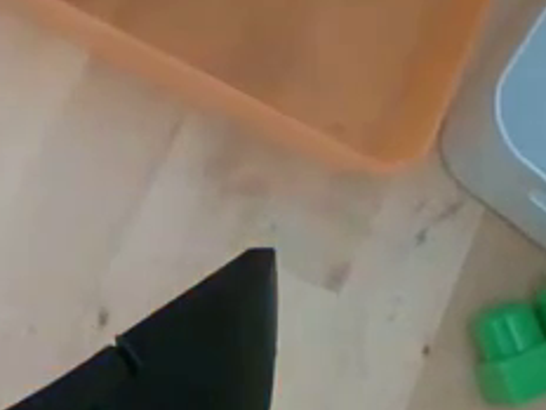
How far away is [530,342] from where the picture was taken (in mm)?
316

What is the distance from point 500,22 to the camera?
357 mm

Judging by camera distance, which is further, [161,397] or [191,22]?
[191,22]

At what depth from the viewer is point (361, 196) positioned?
339 millimetres

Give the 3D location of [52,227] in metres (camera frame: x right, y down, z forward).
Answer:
(-0.088, 0.008, 0.319)

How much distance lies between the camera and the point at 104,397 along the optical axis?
0.068 m

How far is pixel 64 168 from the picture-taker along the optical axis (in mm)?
321

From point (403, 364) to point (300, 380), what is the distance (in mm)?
46

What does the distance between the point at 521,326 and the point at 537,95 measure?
113 millimetres

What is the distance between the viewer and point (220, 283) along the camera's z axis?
93mm

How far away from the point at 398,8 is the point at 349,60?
3.6 cm

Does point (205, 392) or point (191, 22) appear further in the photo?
point (191, 22)

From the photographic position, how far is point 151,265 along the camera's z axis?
323 mm

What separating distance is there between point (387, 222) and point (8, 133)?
16.4 cm

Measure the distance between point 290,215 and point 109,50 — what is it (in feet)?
0.334

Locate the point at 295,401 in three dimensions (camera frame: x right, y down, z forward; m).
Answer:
(0.010, 0.081, 0.325)

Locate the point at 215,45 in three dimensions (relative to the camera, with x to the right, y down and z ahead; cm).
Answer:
(-2.5, -7.0, 33.6)

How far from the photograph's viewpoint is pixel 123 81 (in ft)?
1.079

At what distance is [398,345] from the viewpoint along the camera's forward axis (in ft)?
1.097

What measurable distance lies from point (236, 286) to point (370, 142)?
257 millimetres
